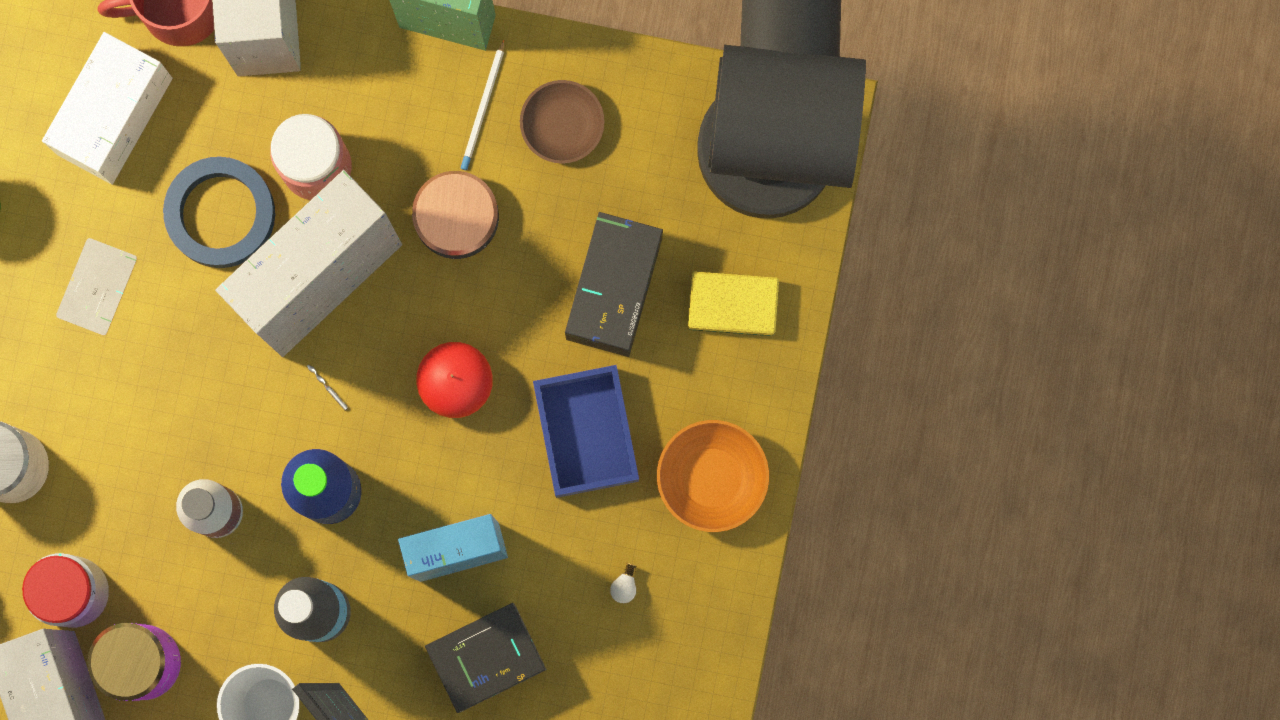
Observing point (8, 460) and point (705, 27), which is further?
point (705, 27)

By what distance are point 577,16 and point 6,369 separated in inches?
47.67

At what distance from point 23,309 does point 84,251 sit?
84 millimetres

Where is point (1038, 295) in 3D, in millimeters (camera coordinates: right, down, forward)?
(519, -84, 4002)

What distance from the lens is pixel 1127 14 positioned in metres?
4.041

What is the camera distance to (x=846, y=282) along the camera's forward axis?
4.004 metres

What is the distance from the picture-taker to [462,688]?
9.775 feet

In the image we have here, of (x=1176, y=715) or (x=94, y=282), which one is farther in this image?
(x=1176, y=715)

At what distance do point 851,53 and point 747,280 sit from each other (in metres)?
1.051

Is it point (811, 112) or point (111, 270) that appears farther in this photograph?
point (111, 270)

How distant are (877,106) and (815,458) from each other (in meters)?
0.470

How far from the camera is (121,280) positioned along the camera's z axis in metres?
3.073

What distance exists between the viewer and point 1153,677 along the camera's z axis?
3.951 m

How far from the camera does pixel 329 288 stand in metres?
2.958

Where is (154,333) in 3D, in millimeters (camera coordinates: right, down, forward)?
(-485, -26, 3069)

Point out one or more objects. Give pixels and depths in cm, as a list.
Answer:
- box [311,264]: 286.2 cm
- jar [65,590]: 294.2 cm

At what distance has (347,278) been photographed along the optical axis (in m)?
2.990

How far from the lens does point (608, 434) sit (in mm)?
3056
